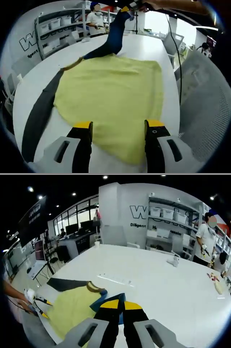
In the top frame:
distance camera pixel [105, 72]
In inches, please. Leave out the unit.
10.1

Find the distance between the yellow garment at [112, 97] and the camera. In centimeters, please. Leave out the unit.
18.1

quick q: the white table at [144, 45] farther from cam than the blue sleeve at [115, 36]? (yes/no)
Yes

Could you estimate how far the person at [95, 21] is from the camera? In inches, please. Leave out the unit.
43.8

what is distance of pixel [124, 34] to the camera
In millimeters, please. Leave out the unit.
1266

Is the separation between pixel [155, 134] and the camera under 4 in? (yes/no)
Yes

